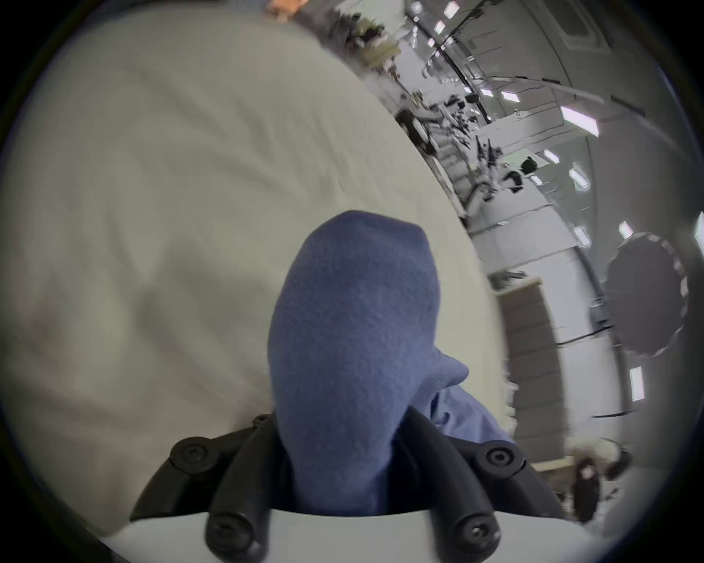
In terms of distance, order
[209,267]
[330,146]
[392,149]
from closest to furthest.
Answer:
[209,267] → [330,146] → [392,149]

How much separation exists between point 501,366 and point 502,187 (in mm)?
2146

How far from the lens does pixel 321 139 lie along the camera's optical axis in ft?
0.731

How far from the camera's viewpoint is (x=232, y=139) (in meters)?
0.128

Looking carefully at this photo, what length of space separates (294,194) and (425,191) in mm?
487

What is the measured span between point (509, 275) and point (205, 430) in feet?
20.821

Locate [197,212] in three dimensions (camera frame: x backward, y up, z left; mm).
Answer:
(-102, 44, 96)

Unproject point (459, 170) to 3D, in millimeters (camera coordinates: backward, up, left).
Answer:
(-4288, 2792, -2673)

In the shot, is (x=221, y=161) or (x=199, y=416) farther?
(x=221, y=161)

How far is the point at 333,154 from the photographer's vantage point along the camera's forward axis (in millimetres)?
233

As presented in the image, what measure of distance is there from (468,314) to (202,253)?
553 mm

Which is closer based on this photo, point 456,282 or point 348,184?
point 348,184

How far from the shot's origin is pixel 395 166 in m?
0.409

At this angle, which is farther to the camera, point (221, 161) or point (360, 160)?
point (360, 160)

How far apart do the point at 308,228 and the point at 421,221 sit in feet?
1.006

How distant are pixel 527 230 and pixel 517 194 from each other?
3.374ft

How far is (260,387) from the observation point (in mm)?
105

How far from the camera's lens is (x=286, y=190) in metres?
0.161

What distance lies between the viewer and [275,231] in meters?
0.143

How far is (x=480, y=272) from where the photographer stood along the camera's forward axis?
95.5cm

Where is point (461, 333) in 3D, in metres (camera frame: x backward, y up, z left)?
(-0.393, -0.107, -0.229)

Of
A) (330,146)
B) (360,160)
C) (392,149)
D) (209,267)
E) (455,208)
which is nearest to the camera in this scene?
(209,267)

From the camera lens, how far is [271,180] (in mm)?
151
